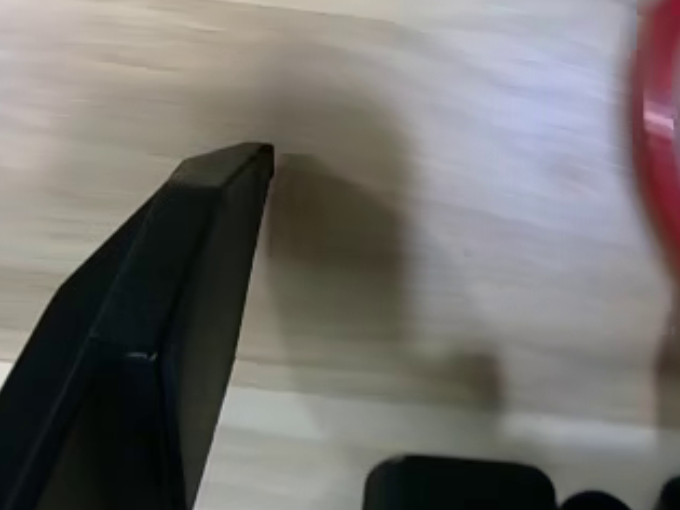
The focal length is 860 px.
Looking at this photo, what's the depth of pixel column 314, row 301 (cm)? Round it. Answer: 13 centimetres or so.
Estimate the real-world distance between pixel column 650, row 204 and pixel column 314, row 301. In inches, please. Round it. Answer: Straight line: 2 inches.
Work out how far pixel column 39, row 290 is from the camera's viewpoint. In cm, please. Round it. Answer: I'd say 13 centimetres.
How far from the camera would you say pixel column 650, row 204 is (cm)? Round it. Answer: Its depth is about 12 centimetres.
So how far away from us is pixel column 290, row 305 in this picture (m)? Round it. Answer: 0.13 metres.
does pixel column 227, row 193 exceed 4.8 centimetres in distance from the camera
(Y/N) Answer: Y.
